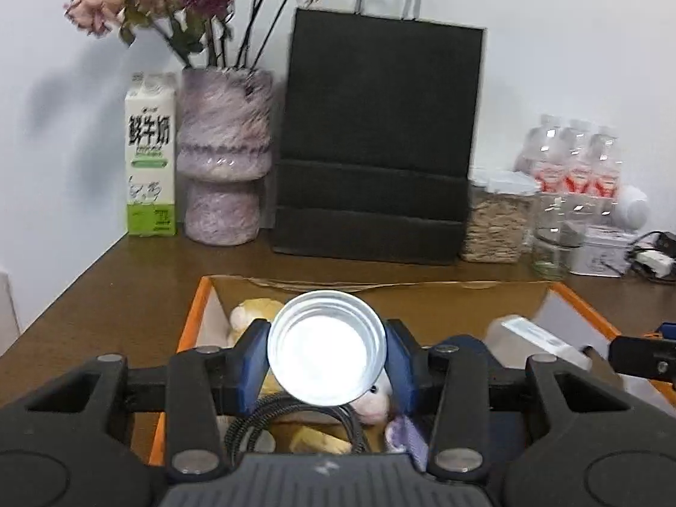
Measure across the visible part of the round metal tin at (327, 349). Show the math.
True size ≈ 4.0 cm
Edge pixels: (327, 290), (327, 406)
Size in pixels = 406 − 290 = 116 px
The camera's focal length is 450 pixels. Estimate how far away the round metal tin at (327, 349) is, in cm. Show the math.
Depth = focal length × true size / size in pixels = 450 × 4.0 / 116 = 15.5 cm
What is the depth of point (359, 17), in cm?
54.3
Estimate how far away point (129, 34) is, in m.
0.48
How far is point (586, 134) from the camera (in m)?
0.67
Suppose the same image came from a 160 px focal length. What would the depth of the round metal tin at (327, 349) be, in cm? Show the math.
Depth = focal length × true size / size in pixels = 160 × 4.0 / 116 = 5.5 cm
